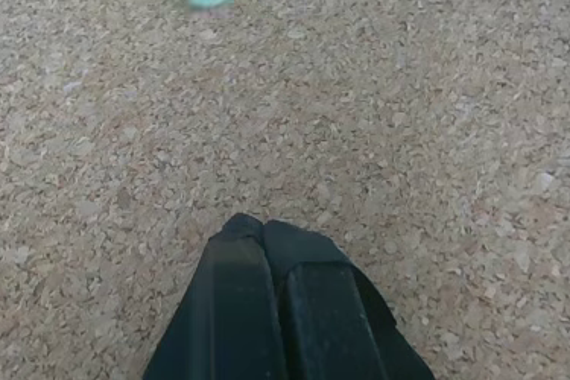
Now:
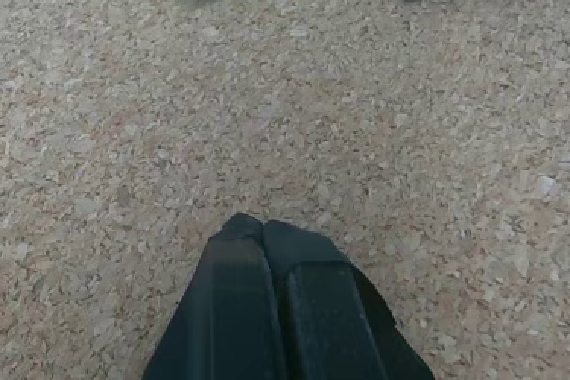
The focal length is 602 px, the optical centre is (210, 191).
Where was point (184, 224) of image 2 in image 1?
[185, 225]
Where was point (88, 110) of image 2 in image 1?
[88, 113]
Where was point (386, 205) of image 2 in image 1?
[386, 204]
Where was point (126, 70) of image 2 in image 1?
[125, 74]
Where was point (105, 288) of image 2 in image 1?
[106, 289]
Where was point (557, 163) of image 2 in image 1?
[555, 159]
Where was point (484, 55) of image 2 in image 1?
[480, 54]
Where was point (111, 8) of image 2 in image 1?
[109, 12]
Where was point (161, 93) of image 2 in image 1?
[160, 96]
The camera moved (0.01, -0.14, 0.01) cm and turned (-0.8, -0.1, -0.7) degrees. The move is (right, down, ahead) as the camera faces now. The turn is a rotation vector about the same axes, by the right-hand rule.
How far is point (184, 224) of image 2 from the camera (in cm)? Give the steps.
Same point in image 1: (185, 225)
Lens distortion: small
With the camera's turn undone = (185, 225) rotated by (0.8, 0.1, 0.7) degrees = (186, 216)
Parallax in y = 216 - 224 = -8 px, too small to triangulate
Depth ≈ 10.8 cm
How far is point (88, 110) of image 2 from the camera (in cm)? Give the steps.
Same point in image 1: (88, 113)
Lens distortion: small
With the camera's turn undone = (88, 113) rotated by (0.8, 0.1, 0.7) degrees = (90, 103)
Parallax in y = 103 - 110 = -7 px, too small to triangulate
Depth ≈ 12.2 cm
